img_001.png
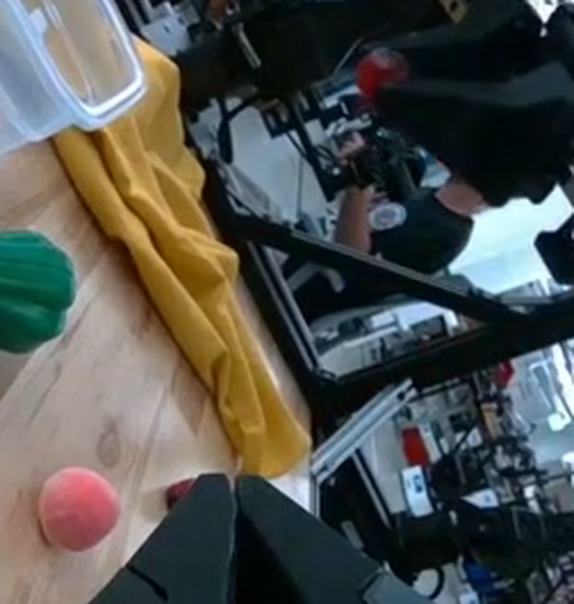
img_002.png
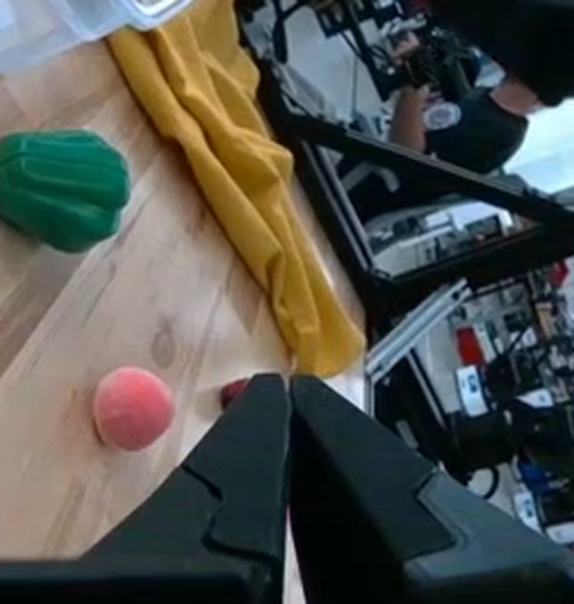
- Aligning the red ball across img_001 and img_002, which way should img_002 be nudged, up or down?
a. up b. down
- b. down
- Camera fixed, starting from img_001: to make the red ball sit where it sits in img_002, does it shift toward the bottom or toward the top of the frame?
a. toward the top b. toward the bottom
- a. toward the top
